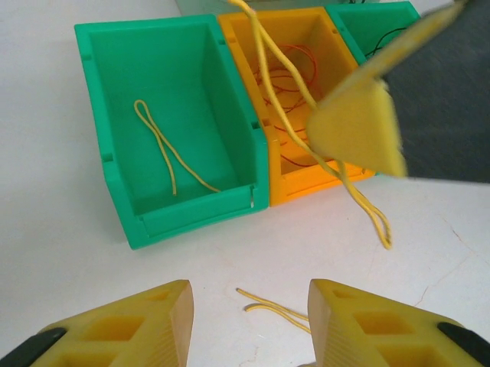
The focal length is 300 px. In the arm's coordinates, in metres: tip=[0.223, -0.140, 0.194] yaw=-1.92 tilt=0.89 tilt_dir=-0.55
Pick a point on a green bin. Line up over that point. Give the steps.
Green bin: at (115, 180)
Where the gripper would land: (200, 309)
Gap right in the picture ≈ -0.068 m
Gap up in the picture ≈ 0.078 m
Picture right, in the arm's axes = (cos(yaw), sin(yaw)) = (cos(-1.92), sin(-1.92)) = (-0.342, -0.940)
Picture up, in the arm's axes = (-sin(yaw), cos(yaw)) = (0.940, -0.342)
Move = gap right · picture right + gap up · picture up = -0.068 · (-0.342, -0.940) + 0.078 · (0.940, -0.342) = (0.097, 0.037) m
Goal = tip + move = (0.223, -0.140) + (0.097, 0.037) = (0.320, -0.103) m
Length of the move = √(0.097² + 0.037²) = 0.104 m
Already lined up (within 0.02 m)? 0.104 ≥ 0.02, so no
